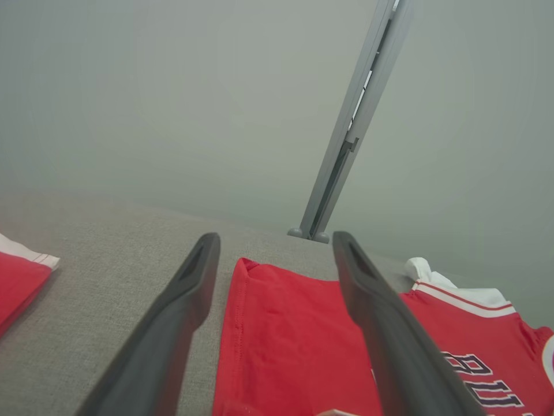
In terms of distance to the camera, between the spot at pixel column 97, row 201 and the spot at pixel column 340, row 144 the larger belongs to the spot at pixel column 340, row 144.
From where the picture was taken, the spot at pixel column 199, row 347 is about 223 millimetres away.
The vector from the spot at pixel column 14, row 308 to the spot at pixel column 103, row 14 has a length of 588 millimetres.
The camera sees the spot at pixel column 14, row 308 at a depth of 197 millimetres.
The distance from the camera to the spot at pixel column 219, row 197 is 708 millimetres.
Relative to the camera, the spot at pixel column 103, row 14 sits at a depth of 550 millimetres.
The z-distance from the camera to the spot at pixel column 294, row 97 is 613 millimetres.
